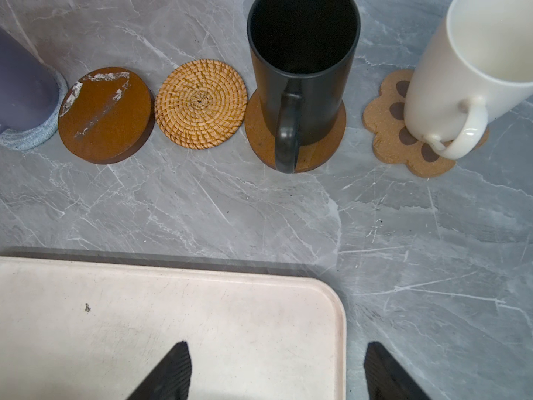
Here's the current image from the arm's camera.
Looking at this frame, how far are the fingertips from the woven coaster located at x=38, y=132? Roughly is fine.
37 centimetres

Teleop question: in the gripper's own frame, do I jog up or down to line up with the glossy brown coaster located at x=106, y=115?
up

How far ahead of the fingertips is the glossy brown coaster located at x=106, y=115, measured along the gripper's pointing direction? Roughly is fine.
23 centimetres

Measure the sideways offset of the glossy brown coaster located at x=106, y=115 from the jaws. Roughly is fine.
left: 20 centimetres

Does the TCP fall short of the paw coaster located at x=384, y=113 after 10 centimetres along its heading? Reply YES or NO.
YES

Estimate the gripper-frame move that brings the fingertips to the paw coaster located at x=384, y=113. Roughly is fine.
right: 11 centimetres, up: 6 centimetres and forward: 22 centimetres

